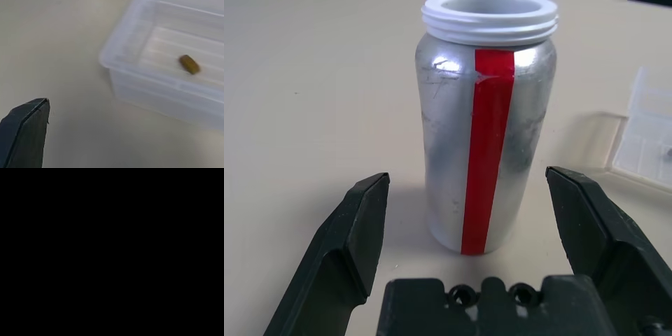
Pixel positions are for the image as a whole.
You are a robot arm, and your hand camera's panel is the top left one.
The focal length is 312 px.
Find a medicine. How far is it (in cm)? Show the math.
Position in the image: (188, 64)
Edges: (181, 56), (197, 73)
Size in pixels = √((197 - 181)² + (73 - 56)²) = 23 px
Real size ≈ 1.9 cm
Depth = focal length · real size / size in pixels = 312 · 1.9 / 23 = 25.8 cm
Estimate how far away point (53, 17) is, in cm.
29.0
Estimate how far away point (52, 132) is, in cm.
21.4
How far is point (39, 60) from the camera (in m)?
0.257
